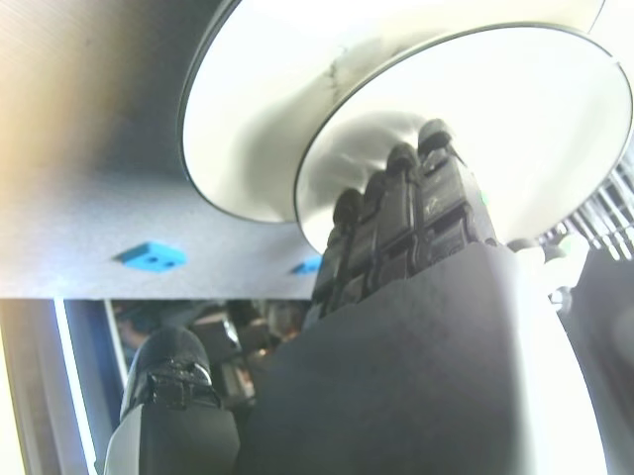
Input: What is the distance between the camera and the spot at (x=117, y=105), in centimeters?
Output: The camera is 12 cm from the spot at (x=117, y=105).
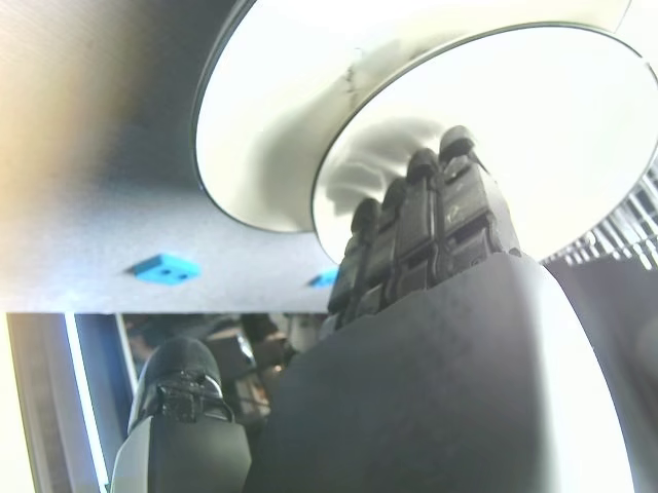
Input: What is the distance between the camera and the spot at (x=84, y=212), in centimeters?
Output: The camera is 16 cm from the spot at (x=84, y=212).
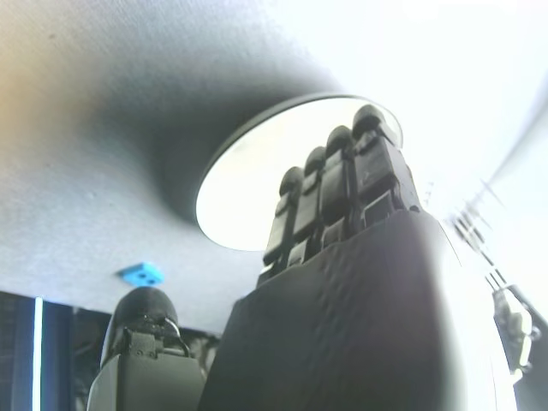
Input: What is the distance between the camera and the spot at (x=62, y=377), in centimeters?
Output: The camera is 46 cm from the spot at (x=62, y=377).
